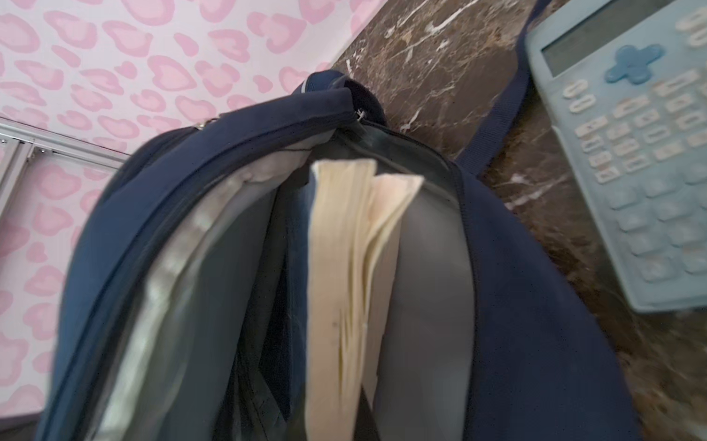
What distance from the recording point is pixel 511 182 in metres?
0.22

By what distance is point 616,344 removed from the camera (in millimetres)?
166

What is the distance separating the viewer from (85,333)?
0.09 meters

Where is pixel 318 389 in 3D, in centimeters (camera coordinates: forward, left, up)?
(7.4, 0.8, -3.6)

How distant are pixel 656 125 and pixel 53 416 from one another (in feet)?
0.84

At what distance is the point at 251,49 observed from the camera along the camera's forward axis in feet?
1.51

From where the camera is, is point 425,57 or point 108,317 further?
point 425,57

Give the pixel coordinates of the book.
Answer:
(337, 258)

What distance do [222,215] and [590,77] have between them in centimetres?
20.1

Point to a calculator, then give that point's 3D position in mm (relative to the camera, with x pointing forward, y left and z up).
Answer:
(669, 126), at (152, -141, 40)

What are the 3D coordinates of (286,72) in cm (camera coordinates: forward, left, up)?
(50.3, 11.3, 23.0)

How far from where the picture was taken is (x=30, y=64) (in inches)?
17.56

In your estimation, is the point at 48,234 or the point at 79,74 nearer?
the point at 79,74

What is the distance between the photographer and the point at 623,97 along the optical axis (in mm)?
167

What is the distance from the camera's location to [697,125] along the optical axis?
0.475 feet

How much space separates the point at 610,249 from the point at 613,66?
0.09 m

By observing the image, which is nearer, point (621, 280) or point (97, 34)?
point (621, 280)

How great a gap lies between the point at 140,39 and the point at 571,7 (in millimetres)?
522

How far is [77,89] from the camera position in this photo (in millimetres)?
497
